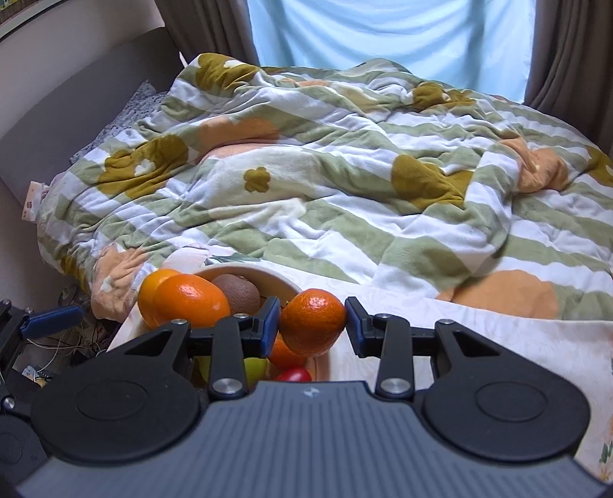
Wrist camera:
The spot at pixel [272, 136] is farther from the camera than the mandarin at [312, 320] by 0.62 m.
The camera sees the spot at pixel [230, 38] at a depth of 1.06 m.
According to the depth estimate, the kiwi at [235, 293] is 0.23 m from the camera.
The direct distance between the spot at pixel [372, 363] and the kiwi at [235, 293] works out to 0.13 m.
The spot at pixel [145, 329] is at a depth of 0.22 m.
